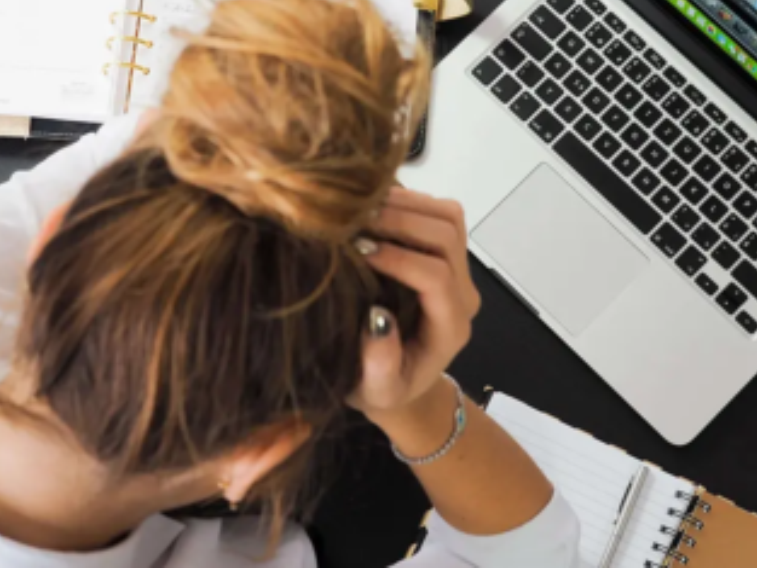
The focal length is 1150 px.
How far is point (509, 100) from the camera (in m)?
0.816
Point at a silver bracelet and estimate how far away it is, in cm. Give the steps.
Position in the image: (451, 441)
Edges: (417, 465), (463, 390)
Size in pixels = sqrt((463 - 417)^2 + (465 - 390)^2) = 88 px
Real size: about 5.3 cm
Depth = focal length * real size / size in pixels = 1150 * 5.3 / 88 = 69.3 cm
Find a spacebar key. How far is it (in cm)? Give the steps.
Position in the image: (608, 182)
Edges: (562, 138), (656, 225)
Size in pixels = sqrt((656 - 562)^2 + (225 - 138)^2) = 128 px
Real size: about 9.1 cm
Depth = focal length * real size / size in pixels = 1150 * 9.1 / 128 = 81.8 cm
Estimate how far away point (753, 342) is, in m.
0.781
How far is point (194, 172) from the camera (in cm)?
45.9
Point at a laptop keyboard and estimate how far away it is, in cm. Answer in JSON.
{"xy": [661, 153], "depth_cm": 80.9}
